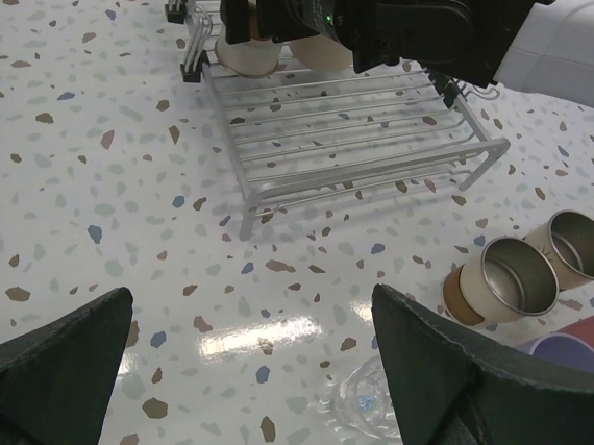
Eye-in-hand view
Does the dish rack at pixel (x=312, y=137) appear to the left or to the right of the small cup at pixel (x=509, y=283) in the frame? left
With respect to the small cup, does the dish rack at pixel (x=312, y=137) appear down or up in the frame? up
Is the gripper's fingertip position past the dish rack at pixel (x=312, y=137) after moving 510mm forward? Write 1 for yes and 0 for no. 1
